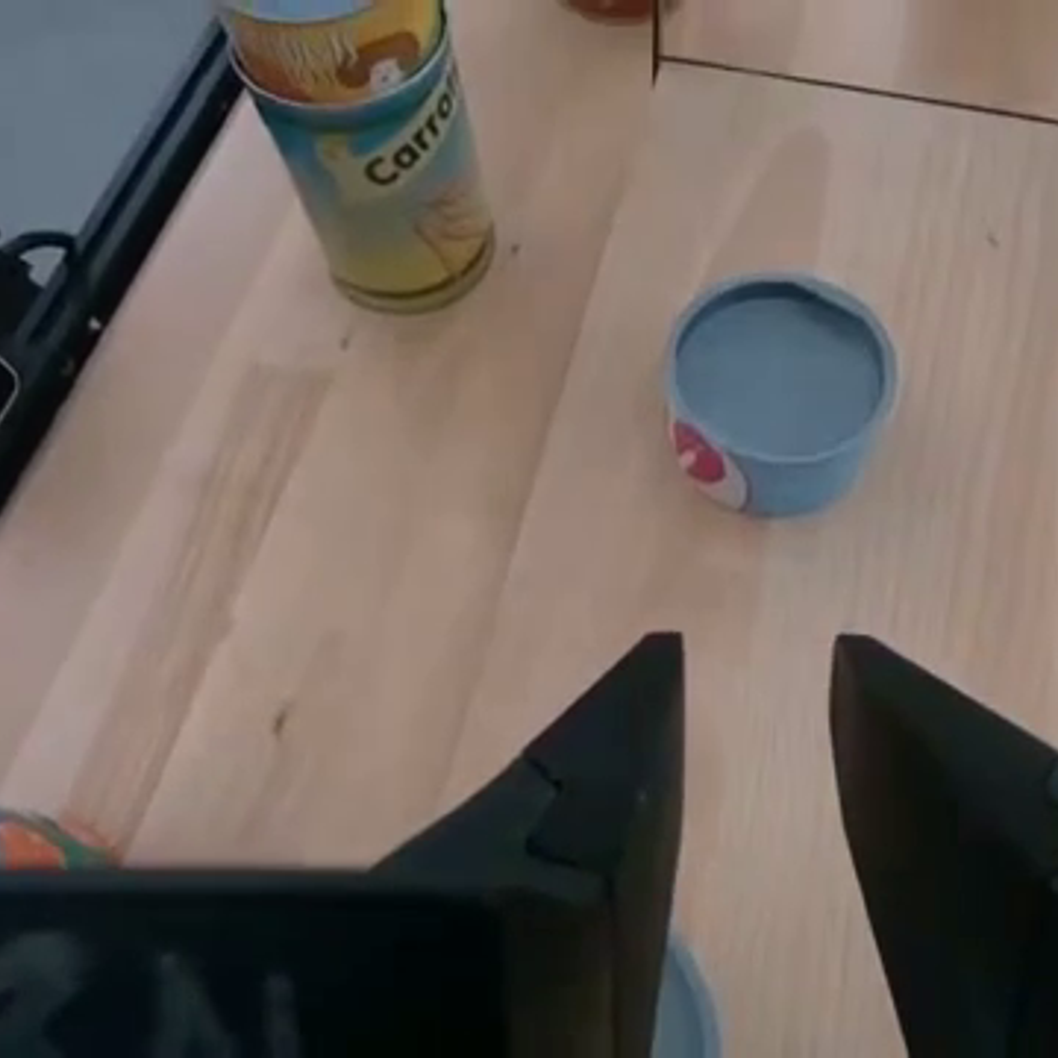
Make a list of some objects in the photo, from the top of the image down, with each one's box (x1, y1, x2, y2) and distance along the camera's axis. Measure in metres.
- yellow tin can: [247, 26, 497, 312], 0.311 m
- small blue-grey can: [667, 273, 899, 517], 0.273 m

